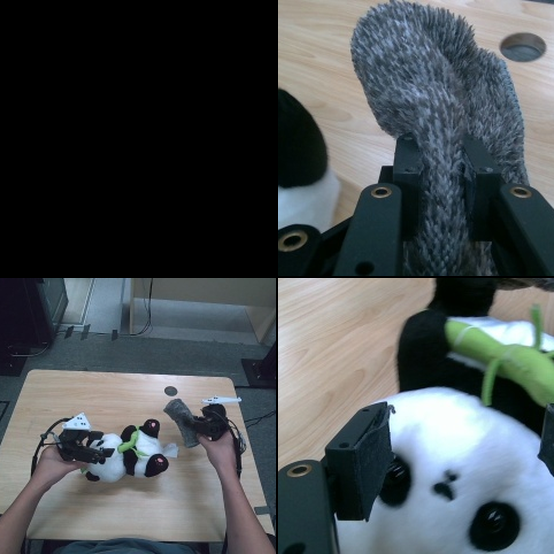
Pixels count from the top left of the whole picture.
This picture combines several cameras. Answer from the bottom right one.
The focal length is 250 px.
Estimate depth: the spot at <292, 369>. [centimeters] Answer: 26 centimeters
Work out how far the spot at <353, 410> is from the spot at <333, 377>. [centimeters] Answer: 5 centimeters
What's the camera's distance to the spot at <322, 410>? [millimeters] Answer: 238 millimeters
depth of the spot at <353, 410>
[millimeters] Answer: 241 millimeters
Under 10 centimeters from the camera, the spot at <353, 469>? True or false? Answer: True
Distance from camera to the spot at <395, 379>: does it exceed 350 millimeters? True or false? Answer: False
